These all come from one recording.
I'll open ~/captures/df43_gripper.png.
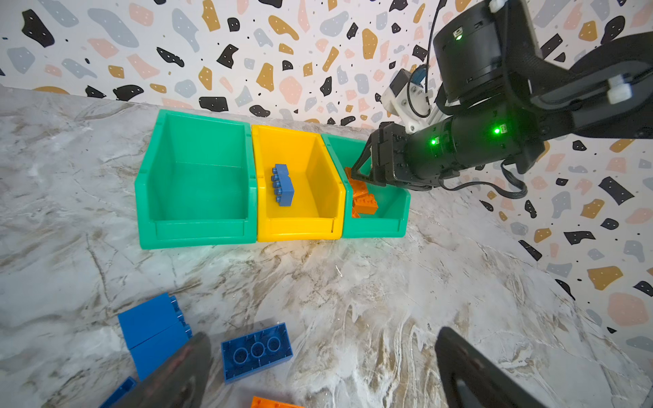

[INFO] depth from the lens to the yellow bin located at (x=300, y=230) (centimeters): 30.5
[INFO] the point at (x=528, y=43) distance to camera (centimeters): 17.3
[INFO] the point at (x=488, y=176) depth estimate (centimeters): 65.8
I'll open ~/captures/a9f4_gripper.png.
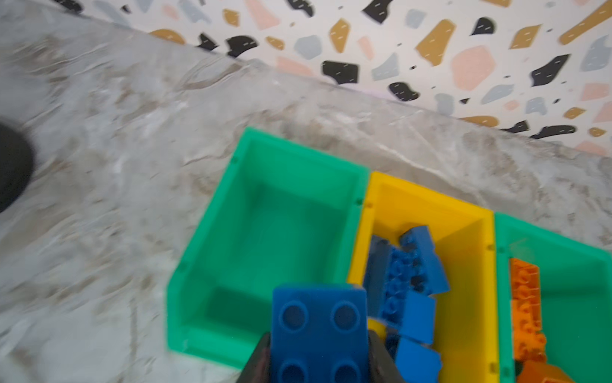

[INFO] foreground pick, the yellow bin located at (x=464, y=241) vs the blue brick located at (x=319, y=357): blue brick
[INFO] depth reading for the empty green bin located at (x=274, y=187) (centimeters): 29.5
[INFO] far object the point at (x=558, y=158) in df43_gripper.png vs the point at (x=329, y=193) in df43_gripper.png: point at (x=558, y=158) in df43_gripper.png
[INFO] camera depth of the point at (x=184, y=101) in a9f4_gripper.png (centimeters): 33.4
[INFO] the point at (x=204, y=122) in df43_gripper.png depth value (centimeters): 33.8
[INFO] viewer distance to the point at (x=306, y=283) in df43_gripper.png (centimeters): 30.0
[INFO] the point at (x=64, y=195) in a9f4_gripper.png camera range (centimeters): 27.1
